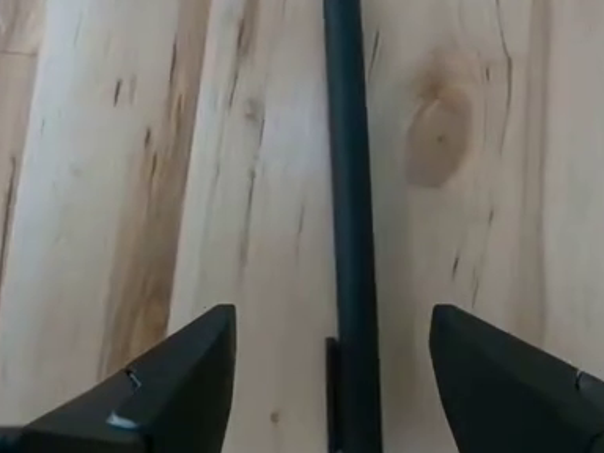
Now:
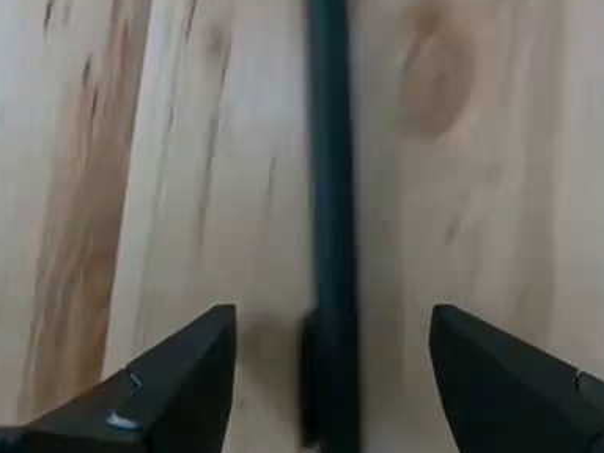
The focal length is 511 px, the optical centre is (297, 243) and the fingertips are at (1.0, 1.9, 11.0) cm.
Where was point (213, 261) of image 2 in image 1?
[253, 296]
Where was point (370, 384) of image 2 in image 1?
[389, 398]
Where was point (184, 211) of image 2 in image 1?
[228, 251]
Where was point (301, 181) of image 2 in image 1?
[326, 223]
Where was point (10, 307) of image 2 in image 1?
[83, 335]
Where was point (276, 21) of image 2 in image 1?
[302, 93]
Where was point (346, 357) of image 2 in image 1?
[368, 373]
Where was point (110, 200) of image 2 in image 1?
[167, 245]
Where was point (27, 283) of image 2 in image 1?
[98, 315]
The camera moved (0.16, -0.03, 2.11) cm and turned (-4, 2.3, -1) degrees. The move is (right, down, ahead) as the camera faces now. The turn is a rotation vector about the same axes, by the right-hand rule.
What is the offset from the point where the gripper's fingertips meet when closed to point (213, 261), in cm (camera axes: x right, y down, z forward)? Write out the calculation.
Match in image 1: (253, 296)
Lens distortion: small
Corrected for the turn = (253, 296) rotated by (4, -2.3, 1) degrees = (232, 259)
Shift in x = 232 - 213 = 19 px
Pixels from centre = 232 - 297 = -65 px
Depth = (focal length * move right - pixels from centre * move ahead) / shift = (511 * 0.16 - (-65) * 2.11) / 19 = (81.76 - (-137.15)) / 19 = 218.91 / 19 = 11.5 cm
Right of the camera = (x - centre x) * depth / focal length = (213 - 297) * 11.5 / 511 = -1.9 cm
Down from the camera = (y - centre y) * depth / focal length = (261 - 243) * 11.5 / 511 = 0.4 cm
From the fingertips = (right, down, depth) - fingertips = (-1.9, 0.4, 11.5) - (1.0, 1.9, 11.0) = (-2.9, -1.5, 0.5) cm
Between the fingers? maybe
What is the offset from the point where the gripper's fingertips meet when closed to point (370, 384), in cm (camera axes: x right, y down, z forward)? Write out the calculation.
Match in image 1: (389, 398)
Lens distortion: small
Corrected for the turn = (389, 398) rotated by (4, -2.3, 1) degrees = (364, 360)
Shift in y = 360 - 384 = -24 px
Pixels from centre = 360 - 243 = 117 px
Depth = (focal length * move down - pixels from centre * move ahead) / shift = (511 * (-0.03) - 117 * 2.11) / (-24) = (-15.33 - 246.87) / (-24) = -262.2 / (-24) = 10.9 cm
Right of the camera = (x - centre x) * depth / focal length = (370 - 297) * 10.9 / 511 = 1.6 cm
Down from the camera = (y - centre y) * depth / focal length = (384 - 243) * 10.9 / 511 = 3.0 cm
From the fingertips = (right, down, depth) - fingertips = (1.6, 3.0, 10.9) - (1.0, 1.9, 11.0) = (0.6, 1.1, -0.1) cm
Between the fingers? maybe
